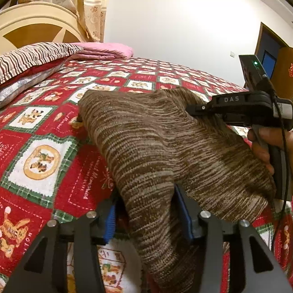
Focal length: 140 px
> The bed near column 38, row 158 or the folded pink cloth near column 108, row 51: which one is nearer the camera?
the bed
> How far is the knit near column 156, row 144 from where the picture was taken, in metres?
0.111m
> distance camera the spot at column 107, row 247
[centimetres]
8.3cm
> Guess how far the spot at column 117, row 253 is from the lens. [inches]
3.2in
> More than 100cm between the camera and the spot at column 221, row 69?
yes
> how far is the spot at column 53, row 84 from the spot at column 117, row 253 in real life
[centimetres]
48.6cm
